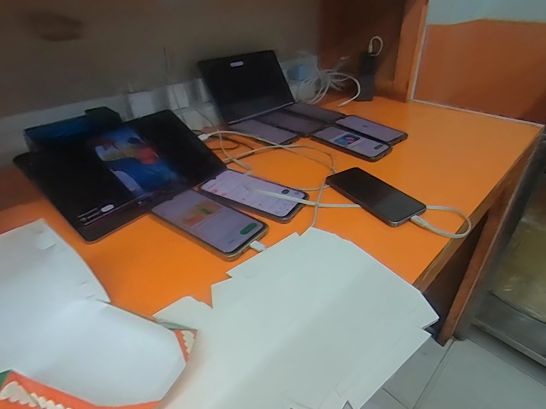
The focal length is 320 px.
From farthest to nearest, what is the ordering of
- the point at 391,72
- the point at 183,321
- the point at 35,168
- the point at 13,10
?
the point at 391,72 > the point at 13,10 > the point at 35,168 > the point at 183,321

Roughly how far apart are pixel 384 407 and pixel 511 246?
0.649 metres

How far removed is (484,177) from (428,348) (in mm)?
630

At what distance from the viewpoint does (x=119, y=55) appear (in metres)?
0.683

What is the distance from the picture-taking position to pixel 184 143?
580mm

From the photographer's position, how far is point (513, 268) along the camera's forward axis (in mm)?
978

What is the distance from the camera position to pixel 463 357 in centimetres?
104.6

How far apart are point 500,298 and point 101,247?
1.238 meters

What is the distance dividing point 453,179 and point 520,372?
0.683 meters

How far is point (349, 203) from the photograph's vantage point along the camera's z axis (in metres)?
0.502

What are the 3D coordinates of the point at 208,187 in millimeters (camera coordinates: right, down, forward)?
(-101, -28, 521)

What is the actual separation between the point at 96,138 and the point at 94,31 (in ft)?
0.864

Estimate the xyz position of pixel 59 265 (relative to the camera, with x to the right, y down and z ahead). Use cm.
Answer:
(-20.5, 5.9, 32.9)

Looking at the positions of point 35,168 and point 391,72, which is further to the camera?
point 391,72

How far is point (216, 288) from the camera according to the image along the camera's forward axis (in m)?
0.361

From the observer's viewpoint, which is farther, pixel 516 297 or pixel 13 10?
pixel 516 297

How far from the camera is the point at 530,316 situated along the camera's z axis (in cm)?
100.9

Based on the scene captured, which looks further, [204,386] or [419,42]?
[419,42]

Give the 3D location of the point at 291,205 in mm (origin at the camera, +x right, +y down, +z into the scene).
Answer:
(30, 1, 477)

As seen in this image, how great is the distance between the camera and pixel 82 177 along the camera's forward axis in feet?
1.558

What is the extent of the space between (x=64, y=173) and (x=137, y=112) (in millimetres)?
269

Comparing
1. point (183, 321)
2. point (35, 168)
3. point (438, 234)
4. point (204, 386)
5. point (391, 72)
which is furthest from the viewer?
point (391, 72)

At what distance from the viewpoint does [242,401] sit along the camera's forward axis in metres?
0.264
